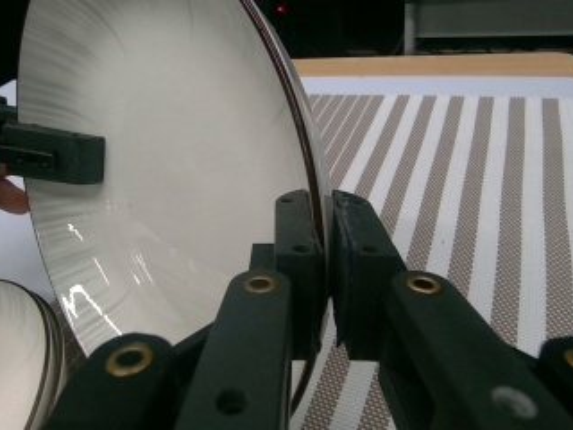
For the log: distance between point (94, 103) and the plate at (179, 162), in centimetres? Answer: about 5.2 cm
Please estimate how far point (296, 42) lies from point (194, 280). Measure in centimetres. Answer: about 187.0 cm
So how far away from us is point (568, 328) in this picture, in centimetres? Answer: about 17.1 cm
Which has the larger depth value, point (296, 42) or the plate at (179, 162)? Answer: point (296, 42)
Estimate the camera's range to point (194, 280). Measure in centimetres. Answer: about 16.8 cm
